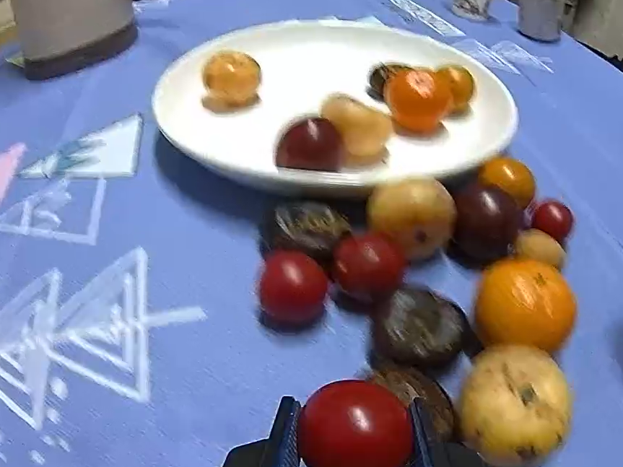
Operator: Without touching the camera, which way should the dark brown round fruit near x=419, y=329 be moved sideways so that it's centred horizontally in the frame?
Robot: left
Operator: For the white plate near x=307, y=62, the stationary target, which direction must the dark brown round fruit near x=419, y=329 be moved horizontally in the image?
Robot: left
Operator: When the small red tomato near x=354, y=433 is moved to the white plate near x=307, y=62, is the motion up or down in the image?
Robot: up
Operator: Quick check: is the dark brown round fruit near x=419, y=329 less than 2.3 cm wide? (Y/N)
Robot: N
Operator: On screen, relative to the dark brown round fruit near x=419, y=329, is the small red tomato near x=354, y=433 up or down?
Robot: down
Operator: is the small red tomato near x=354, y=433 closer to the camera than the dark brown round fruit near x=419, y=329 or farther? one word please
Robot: closer
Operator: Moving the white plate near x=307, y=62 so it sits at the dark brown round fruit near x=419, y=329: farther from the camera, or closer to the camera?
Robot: closer
